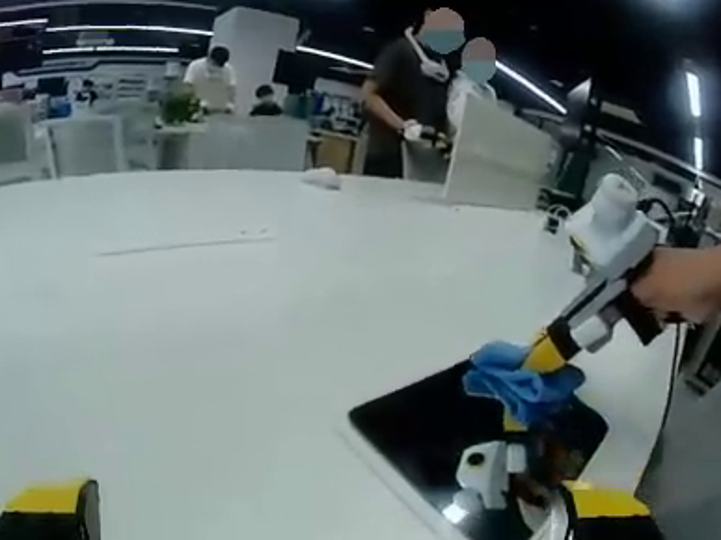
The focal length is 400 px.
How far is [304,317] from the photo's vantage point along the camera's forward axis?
18.06 inches

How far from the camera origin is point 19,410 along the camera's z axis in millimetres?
216

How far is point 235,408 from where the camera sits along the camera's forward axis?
289mm

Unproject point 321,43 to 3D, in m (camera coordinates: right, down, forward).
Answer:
(-0.380, -2.617, 3.996)

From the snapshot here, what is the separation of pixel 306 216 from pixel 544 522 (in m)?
0.82

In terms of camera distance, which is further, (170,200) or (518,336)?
(170,200)

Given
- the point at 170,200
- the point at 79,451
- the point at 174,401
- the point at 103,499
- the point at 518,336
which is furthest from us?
the point at 170,200

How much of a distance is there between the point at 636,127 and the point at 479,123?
399.9 centimetres

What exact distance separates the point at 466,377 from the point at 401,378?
0.215 ft

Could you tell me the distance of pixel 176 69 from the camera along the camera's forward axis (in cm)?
374.6

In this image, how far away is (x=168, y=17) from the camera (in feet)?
11.56

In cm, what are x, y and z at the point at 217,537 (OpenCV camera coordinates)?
(-8.1, 15.2, 17.8)

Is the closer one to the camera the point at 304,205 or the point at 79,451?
the point at 79,451

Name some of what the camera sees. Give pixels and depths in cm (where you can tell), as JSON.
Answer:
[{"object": "blue cloth", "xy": [507, 382], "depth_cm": 33.7}, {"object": "dark rectangular mirror", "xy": [464, 457]}, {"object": "white table", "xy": [176, 354], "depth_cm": 34.0}]

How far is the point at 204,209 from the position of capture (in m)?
0.87

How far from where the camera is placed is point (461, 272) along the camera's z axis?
0.76 metres

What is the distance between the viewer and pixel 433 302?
588 millimetres

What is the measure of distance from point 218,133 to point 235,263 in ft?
5.14
